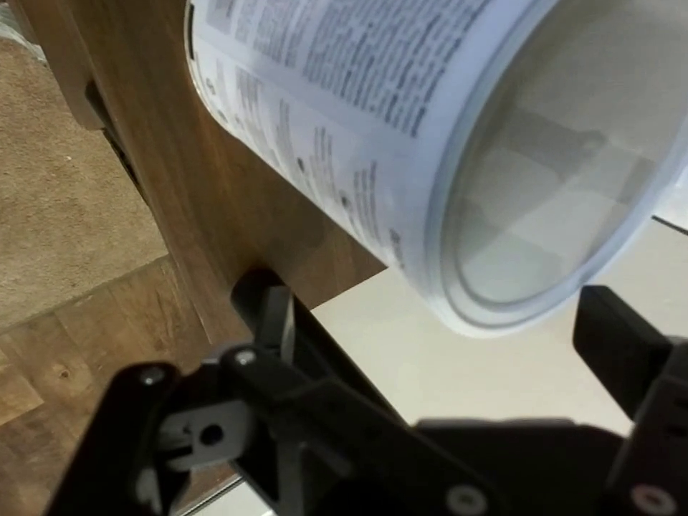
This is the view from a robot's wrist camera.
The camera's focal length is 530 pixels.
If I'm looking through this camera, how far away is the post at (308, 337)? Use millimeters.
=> Approximately 241 millimeters
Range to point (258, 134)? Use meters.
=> Approximately 0.170 meters
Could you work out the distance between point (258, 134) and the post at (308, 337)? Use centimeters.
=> Approximately 10.5 centimeters
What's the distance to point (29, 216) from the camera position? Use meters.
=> Approximately 1.316 meters
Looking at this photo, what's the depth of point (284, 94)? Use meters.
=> Approximately 0.143 meters
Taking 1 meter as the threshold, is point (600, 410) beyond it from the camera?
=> No
